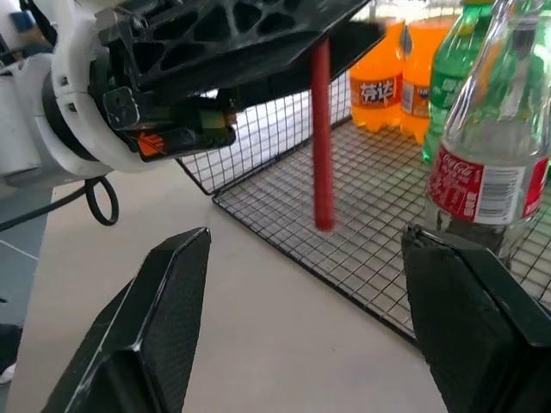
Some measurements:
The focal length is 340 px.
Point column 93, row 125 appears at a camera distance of 13.7 cm.
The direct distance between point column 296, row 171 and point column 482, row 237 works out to 20.2 cm.
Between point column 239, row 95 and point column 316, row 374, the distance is 16.3 cm.
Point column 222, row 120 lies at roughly 15.3 cm from the camera.
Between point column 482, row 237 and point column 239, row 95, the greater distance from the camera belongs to point column 482, row 237.
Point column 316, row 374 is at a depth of 20.0 cm.
